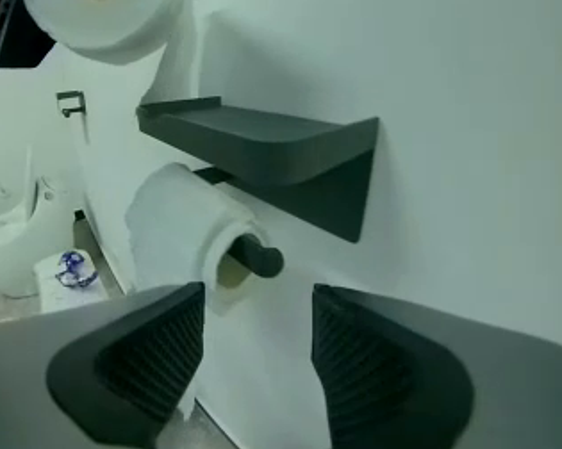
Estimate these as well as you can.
**Distance of the shelf at column 270, row 141 relative to the surface at column 398, row 216? Answer in cm. Format: JSON**
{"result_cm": 11.1}

**What's farther from the viewpoint: the shelf at column 270, row 141 or the surface at column 398, row 216? Format: JSON**
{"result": "surface at column 398, row 216"}

**distance from camera to the surface at column 33, row 207? Answer in cm. Format: JSON**
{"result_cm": 113.8}

**If I'm looking through this camera, how far away is the surface at column 300, row 348? Answer in cm. Format: JSON**
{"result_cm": 31.6}

**What's the length of the vector from the surface at column 33, row 207 to the surface at column 300, row 348? Answer in cm. Format: JSON**
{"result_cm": 158.9}

